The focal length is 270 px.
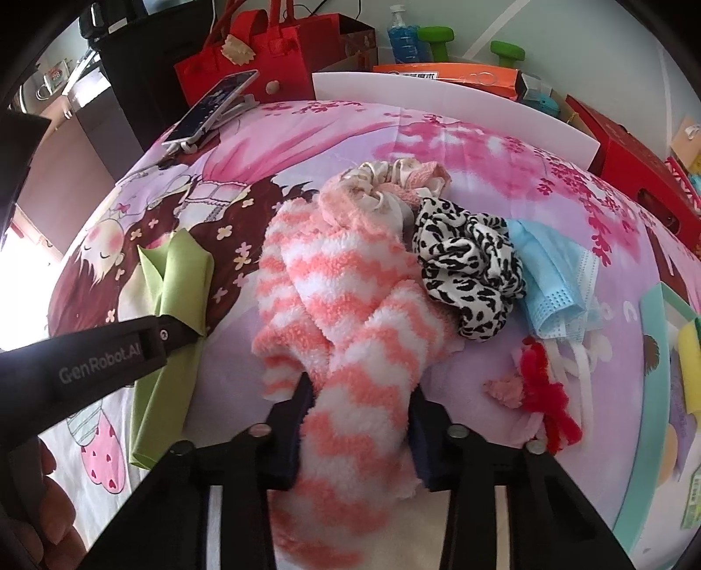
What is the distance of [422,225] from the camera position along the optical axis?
0.13 meters

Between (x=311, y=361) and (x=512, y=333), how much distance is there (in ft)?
0.35

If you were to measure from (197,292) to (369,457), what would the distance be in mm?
127

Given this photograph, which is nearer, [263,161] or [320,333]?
[320,333]

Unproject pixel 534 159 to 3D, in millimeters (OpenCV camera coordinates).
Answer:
(191, -159, 208)

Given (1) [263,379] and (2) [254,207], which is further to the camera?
(2) [254,207]

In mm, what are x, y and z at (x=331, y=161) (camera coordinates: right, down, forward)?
(-20, -124, 203)

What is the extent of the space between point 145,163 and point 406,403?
0.39 meters

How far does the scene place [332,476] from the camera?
71 millimetres

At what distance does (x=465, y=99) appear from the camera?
9.39 inches

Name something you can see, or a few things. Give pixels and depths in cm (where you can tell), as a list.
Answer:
- blue bottle (403,39)
- red bag (259,61)
- phone (215,105): 24.5 cm
- black-and-white spotted scrunchie (469,267): 10.7 cm
- cartoon-printed sheet (482,145): 21.4 cm
- blue face mask (557,280): 9.9 cm

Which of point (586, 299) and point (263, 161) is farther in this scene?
point (263, 161)

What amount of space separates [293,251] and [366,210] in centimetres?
3.9

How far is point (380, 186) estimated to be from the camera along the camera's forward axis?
14.7 centimetres

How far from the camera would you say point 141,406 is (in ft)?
0.36

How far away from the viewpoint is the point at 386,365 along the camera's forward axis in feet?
0.30

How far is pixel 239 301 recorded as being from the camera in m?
0.15

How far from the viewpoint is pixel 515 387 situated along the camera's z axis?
106mm
